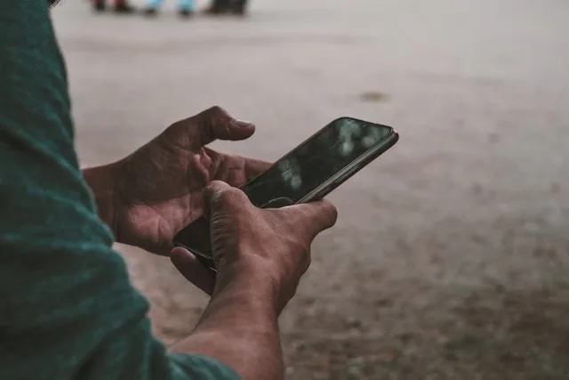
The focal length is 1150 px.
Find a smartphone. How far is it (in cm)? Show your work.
Pixel: (303, 173)
Opposite edges: (180, 246), (388, 126)
Size in pixels = √((388 - 180)² + (246 - 126)²) = 240 px
Actual size ≈ 14.8 cm
Distance = focal length · actual size / size in pixels = 1150 · 14.8 / 240 = 70.9 cm
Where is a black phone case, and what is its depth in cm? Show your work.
Pixel: (204, 226)
Opposite edges: (184, 247), (397, 137)
Size in pixels = √((397 - 184)² + (247 - 137)²) = 240 px
Actual size ≈ 14.2 cm
Distance = focal length · actual size / size in pixels = 1150 · 14.2 / 240 = 68.0 cm
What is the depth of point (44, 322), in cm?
49.0
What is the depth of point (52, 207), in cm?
49.4
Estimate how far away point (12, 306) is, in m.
0.490
